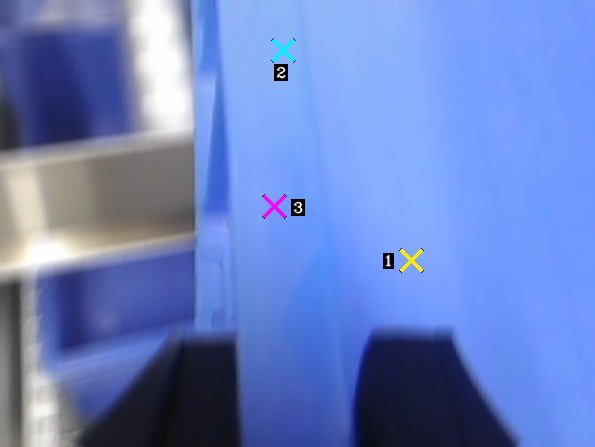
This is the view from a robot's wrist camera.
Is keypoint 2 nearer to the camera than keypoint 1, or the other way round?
keypoint 2
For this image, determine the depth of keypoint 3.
approx. 114 millimeters
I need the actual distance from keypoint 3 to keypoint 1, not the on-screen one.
approx. 186 millimeters
